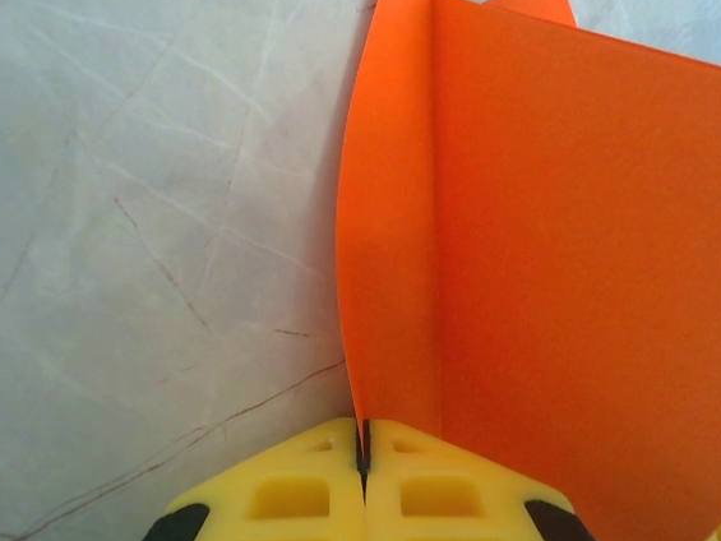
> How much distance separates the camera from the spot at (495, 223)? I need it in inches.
3.3 in
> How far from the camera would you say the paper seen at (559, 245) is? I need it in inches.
3.0 in
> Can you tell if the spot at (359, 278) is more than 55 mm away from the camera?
yes
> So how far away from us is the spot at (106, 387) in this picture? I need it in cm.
6.7 cm
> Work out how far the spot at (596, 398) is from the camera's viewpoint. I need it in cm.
7.7 cm
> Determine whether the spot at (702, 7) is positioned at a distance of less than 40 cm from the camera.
yes
